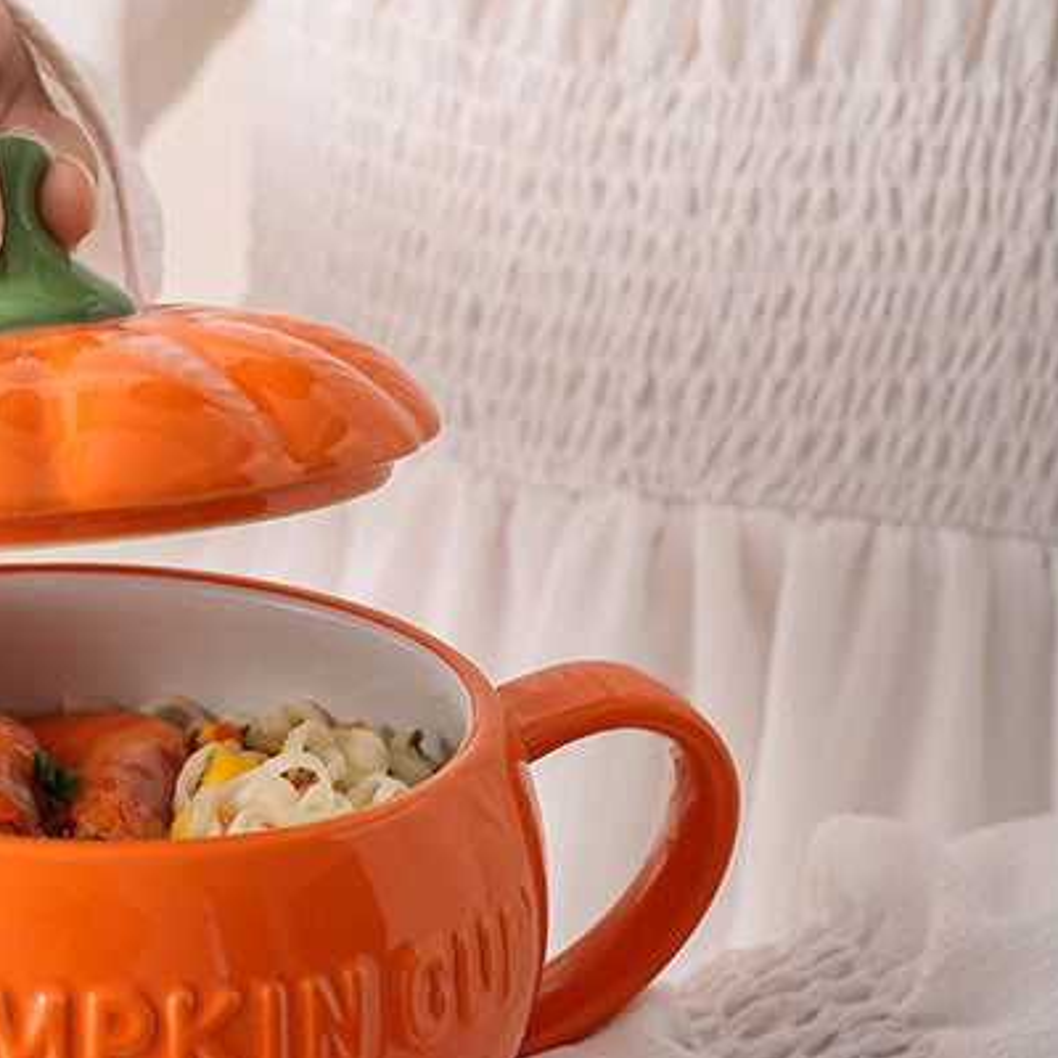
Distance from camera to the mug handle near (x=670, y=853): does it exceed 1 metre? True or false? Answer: False
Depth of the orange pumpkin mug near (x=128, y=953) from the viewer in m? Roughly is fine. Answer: The camera is 0.52 metres from the orange pumpkin mug near (x=128, y=953).
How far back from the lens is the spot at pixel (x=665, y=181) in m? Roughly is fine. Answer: Estimated at 0.70 metres.
